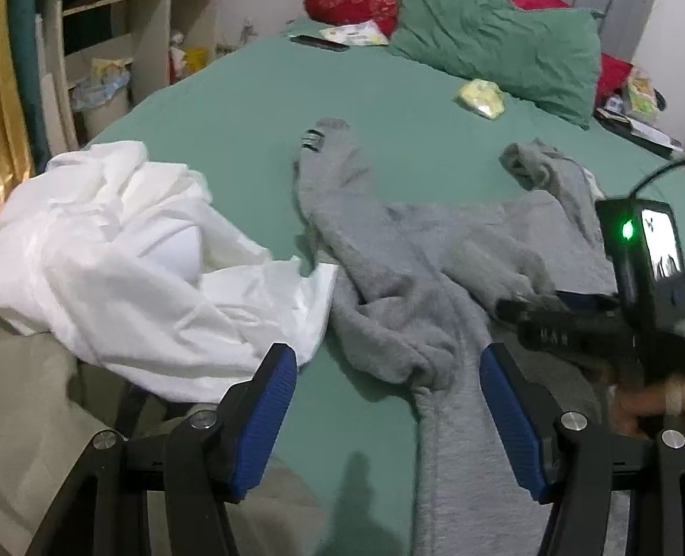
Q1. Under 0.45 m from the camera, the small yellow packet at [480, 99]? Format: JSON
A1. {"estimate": false}

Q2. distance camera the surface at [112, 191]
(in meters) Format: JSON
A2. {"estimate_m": 0.250}

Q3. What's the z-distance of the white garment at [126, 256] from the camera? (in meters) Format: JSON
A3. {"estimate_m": 0.145}

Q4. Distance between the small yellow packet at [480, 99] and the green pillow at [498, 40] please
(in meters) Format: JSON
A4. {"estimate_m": 0.301}

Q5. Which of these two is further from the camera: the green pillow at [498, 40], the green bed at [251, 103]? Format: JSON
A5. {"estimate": "green pillow"}

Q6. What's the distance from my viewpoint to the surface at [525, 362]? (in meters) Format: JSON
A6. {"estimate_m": 0.248}

